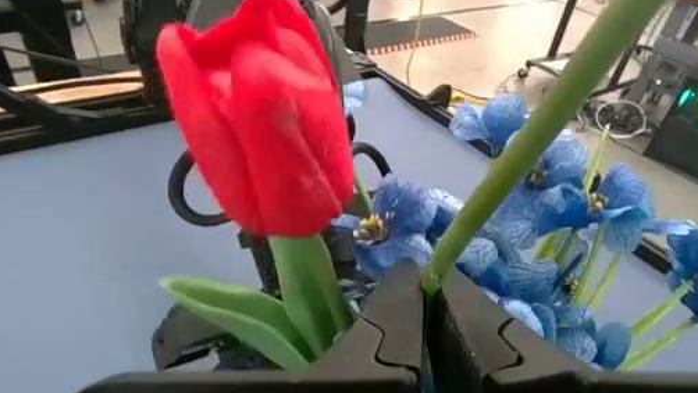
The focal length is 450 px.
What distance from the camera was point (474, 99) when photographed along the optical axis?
2.938 m

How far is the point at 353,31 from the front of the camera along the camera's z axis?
2917 mm

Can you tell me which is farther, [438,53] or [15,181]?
[438,53]

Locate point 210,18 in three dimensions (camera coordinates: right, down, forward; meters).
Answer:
(-0.094, -0.122, 0.317)

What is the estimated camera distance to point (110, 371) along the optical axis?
0.370 metres

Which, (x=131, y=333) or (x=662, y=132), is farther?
(x=662, y=132)

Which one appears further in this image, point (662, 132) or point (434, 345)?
point (662, 132)

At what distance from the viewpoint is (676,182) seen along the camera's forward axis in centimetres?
247.8

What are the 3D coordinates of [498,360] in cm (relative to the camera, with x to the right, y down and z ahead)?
(2.1, 2.3, 6.0)

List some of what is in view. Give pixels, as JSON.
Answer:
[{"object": "red bud", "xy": [264, 110]}]

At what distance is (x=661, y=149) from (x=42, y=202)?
3.208 m

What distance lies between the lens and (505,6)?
4694mm

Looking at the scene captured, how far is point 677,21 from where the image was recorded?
8.945 feet

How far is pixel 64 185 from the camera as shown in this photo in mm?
542

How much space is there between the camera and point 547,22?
14.536 ft

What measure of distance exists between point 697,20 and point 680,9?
132 millimetres

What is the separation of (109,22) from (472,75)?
2.530 meters

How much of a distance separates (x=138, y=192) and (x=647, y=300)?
0.599 m
